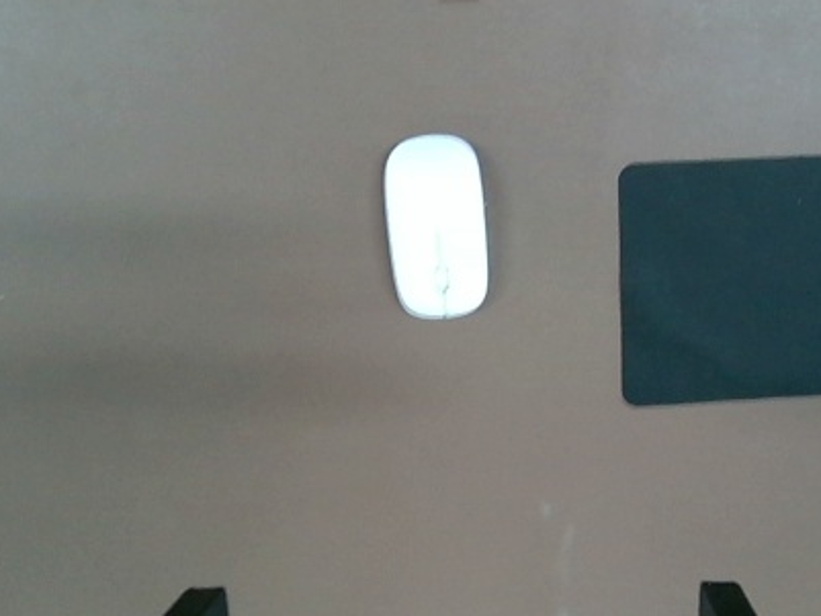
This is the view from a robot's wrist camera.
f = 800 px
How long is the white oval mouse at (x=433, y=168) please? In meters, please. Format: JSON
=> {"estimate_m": 0.115}
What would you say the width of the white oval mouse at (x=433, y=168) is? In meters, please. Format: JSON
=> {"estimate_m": 0.060}
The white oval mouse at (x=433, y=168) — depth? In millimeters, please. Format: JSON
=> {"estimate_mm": 485}
